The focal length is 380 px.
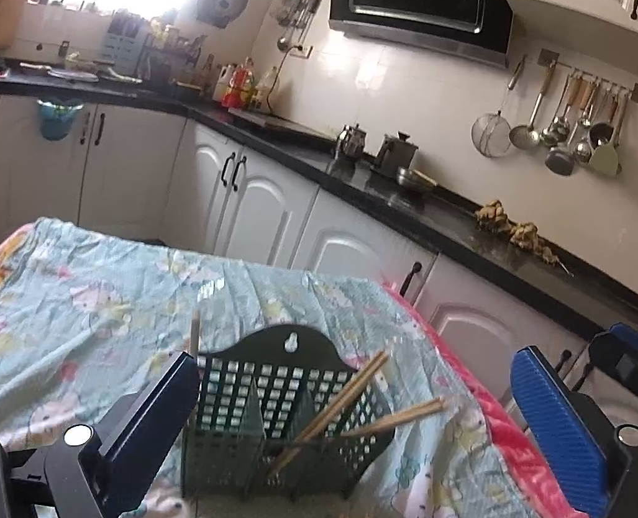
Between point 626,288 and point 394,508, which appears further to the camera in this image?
point 626,288

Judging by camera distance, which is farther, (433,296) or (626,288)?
(626,288)

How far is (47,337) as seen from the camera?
0.374 m

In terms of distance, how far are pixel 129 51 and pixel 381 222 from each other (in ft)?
5.263

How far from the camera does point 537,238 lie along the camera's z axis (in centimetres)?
103.6

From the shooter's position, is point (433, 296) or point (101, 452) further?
point (433, 296)

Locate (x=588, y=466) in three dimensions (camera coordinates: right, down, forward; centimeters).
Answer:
(5.9, 4.7, 6.0)

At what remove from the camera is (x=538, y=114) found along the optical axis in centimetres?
109.9

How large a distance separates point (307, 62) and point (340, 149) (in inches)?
29.55

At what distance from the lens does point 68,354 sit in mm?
362

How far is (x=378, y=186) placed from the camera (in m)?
1.078

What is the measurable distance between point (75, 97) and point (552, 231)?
174.5 cm

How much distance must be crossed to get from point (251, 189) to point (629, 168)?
1.266 metres

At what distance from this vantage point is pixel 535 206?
114.7 cm

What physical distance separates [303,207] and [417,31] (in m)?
0.874

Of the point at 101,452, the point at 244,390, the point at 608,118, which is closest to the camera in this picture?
the point at 101,452

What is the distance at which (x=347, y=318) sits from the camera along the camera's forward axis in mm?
675

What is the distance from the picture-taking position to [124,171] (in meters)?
1.405

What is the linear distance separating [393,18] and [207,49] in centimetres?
106.5

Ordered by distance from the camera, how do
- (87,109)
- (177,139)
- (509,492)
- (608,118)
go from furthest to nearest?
(177,139) > (87,109) > (608,118) > (509,492)

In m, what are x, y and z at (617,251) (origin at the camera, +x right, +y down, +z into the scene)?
(0.960, -0.022, 0.964)

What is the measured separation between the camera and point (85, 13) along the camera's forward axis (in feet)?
4.305

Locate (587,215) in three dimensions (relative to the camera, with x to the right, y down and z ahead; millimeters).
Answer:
(876, -140, 1026)
